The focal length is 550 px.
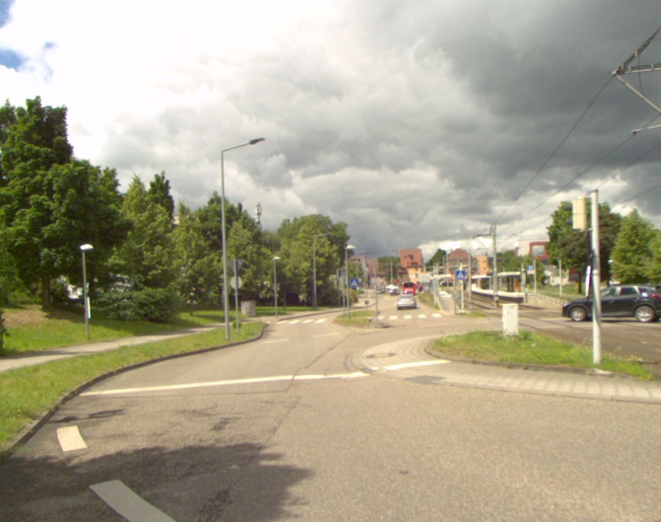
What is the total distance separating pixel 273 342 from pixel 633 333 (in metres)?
13.4

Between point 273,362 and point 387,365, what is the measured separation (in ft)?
12.3

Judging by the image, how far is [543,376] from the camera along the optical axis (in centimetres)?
1000

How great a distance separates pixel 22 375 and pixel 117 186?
116ft

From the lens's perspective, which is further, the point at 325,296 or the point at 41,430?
the point at 325,296

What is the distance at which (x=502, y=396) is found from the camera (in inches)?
333

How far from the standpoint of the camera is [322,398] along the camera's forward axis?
30.1ft

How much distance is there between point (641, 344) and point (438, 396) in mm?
8954

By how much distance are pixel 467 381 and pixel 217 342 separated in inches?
541

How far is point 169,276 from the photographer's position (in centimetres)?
3314

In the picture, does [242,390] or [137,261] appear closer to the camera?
[242,390]

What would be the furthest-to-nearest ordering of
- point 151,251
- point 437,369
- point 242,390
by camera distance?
1. point 151,251
2. point 437,369
3. point 242,390

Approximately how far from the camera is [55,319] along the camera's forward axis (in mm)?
25741

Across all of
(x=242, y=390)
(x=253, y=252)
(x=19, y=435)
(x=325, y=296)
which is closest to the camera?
(x=19, y=435)

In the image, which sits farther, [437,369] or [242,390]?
[437,369]

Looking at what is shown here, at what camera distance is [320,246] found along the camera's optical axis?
63.7 m

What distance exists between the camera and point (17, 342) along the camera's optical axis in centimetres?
2084

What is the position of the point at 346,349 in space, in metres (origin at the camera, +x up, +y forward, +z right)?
(-2.89, 17.82, 0.45)

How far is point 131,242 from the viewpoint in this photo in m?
32.6

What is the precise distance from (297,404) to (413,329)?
670 inches

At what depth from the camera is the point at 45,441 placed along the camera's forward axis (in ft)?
22.8

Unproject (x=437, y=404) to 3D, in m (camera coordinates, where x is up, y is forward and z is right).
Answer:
(-2.14, 8.11, 1.55)

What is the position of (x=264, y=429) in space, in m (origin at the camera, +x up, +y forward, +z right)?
(-2.24, 7.16, -0.90)
